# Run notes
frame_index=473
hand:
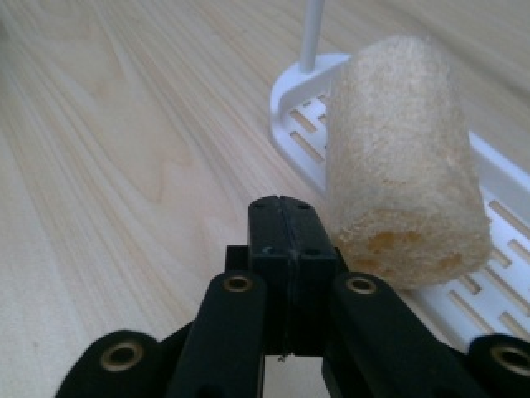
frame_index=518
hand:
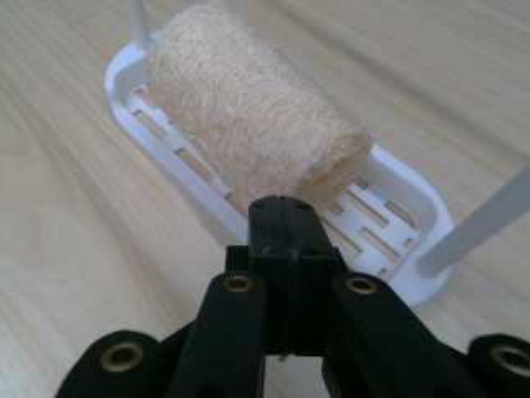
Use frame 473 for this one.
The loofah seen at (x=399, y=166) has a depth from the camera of 110 millimetres.
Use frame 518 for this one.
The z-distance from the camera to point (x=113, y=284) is 126 millimetres.
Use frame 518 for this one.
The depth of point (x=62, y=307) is 120 millimetres.
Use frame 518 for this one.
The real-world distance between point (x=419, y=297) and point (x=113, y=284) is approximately 105 millimetres.
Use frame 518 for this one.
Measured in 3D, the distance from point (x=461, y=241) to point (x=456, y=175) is 74 millimetres.
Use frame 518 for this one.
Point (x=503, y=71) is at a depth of 207 millimetres.
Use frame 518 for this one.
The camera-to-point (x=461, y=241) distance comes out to 102 millimetres.
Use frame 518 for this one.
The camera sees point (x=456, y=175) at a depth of 166 millimetres.
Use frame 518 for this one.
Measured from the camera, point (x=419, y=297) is 118 millimetres away.
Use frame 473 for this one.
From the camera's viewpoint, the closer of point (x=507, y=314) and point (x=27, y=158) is point (x=507, y=314).
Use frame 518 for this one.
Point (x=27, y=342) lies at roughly 113 millimetres from the camera.
